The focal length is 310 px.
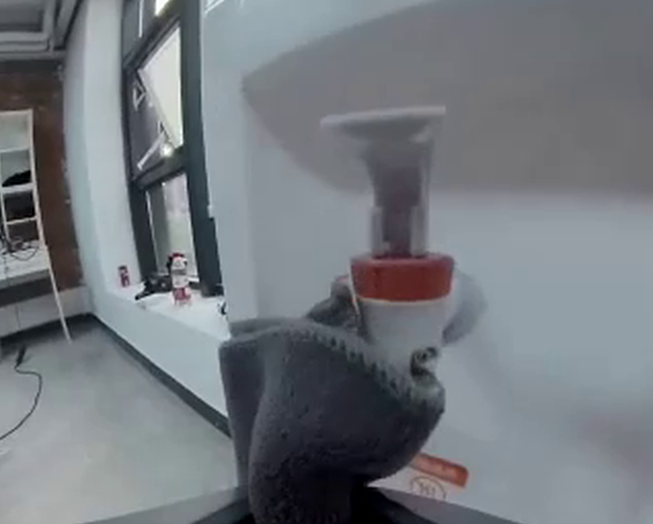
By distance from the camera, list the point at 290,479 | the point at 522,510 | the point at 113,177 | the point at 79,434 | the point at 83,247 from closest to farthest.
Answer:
the point at 290,479 → the point at 522,510 → the point at 79,434 → the point at 113,177 → the point at 83,247

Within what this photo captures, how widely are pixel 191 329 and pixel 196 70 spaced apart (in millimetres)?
1143

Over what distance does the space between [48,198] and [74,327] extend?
1174mm

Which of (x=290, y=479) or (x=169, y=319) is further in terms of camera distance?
(x=169, y=319)

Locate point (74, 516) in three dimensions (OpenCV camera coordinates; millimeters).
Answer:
(-706, 655, 510)

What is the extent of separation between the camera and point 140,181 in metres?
1.84

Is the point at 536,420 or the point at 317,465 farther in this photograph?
the point at 536,420

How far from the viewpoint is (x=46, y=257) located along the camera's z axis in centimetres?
184.6

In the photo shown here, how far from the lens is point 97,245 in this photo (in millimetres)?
1794

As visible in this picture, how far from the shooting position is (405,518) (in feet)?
0.20

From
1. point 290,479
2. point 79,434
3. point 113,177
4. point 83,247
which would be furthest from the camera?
point 83,247

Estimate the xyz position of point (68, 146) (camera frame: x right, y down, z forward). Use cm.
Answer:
(-207.9, -106.8, 213.8)

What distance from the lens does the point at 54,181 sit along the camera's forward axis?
7.244 feet

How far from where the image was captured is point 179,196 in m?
1.68

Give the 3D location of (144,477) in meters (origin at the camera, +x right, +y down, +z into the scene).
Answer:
(-0.563, 0.629, 0.702)

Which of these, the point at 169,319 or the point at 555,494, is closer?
the point at 555,494

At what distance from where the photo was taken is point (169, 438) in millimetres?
902

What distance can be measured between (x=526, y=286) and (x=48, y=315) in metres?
3.32

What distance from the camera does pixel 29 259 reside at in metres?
1.75

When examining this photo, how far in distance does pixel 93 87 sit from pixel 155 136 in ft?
1.83

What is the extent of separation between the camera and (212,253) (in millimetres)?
1365

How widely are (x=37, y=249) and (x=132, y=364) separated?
123.4cm

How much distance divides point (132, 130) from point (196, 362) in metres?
1.72
